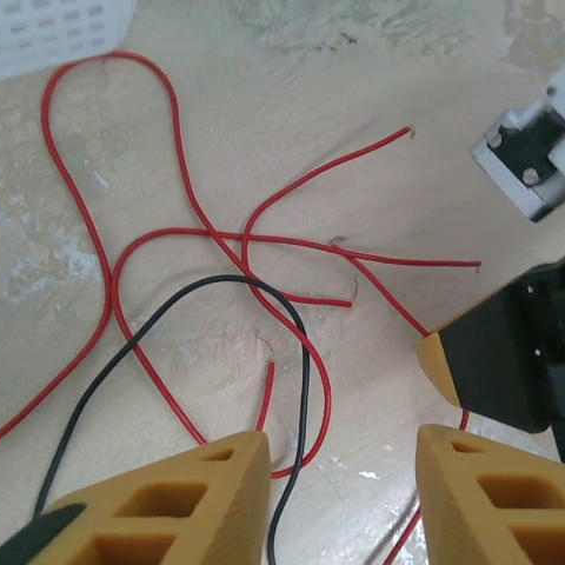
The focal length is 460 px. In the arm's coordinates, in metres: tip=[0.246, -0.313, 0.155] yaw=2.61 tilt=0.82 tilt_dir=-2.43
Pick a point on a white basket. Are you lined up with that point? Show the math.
White basket: at (14, 38)
Spot straight below the gripper: (242, 433)
Offset right in the image ≈ -0.113 m
Offset up in the image ≈ 0.159 m
Image right, in the arm's axes = (cos(yaw), sin(yaw)) = (cos(2.61), sin(2.61)) = (-0.862, 0.507)
Image up, in the arm's axes = (-sin(yaw), cos(yaw)) = (-0.507, -0.862)
Move = offset right * image right + offset up * image up = -0.113 * (-0.862, 0.507) + 0.159 * (-0.507, -0.862) = (0.017, -0.194) m
Goal = tip + move = (0.246, -0.313) + (0.017, -0.194) = (0.263, -0.507) m
Length of the move = sqrt(0.017^2 + (-0.194)^2) = 0.195 m
Lined up (within 0.02 m)? 0.195 >= 0.02, so no
